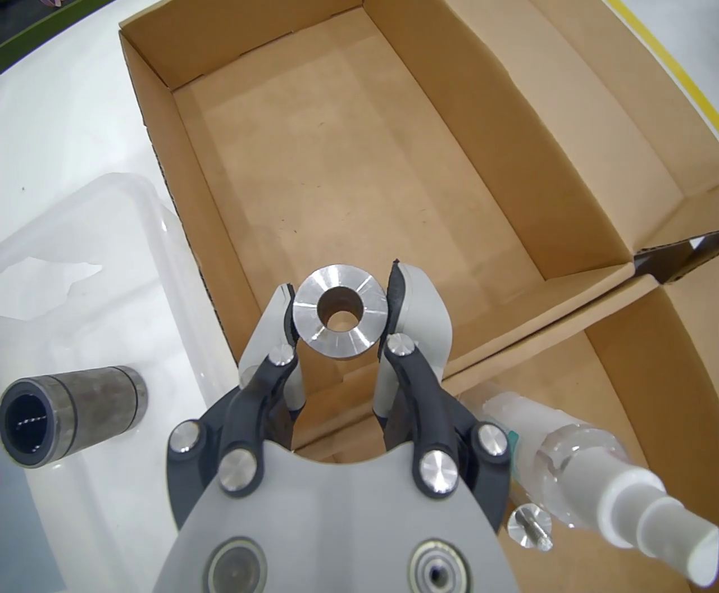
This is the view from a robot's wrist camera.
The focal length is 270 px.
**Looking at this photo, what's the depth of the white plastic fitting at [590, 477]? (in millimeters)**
78 millimeters

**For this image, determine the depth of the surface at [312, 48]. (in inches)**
9.1 inches

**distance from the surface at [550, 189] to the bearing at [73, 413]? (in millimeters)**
308 millimeters

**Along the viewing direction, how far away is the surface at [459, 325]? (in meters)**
0.189 meters

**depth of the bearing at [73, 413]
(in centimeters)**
14.1 centimeters

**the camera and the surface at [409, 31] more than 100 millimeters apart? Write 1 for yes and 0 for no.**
1

